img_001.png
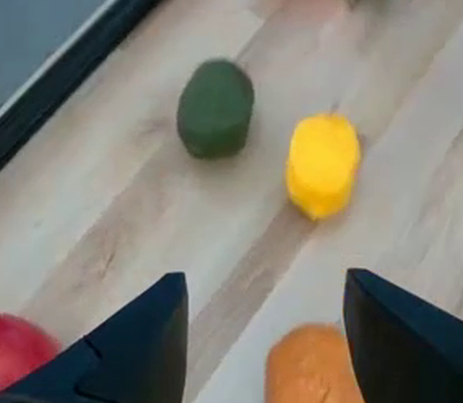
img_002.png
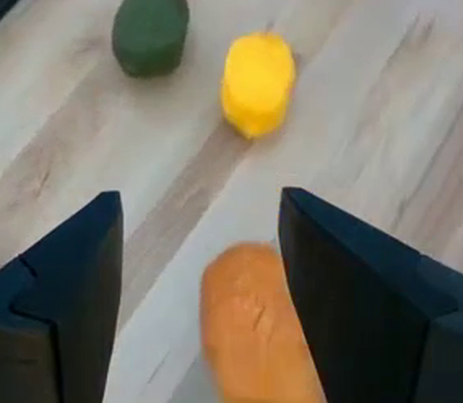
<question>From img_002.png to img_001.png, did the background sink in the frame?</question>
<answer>yes</answer>
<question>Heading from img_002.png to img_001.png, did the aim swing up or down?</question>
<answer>up</answer>
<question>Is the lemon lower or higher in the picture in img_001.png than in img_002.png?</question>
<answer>lower</answer>
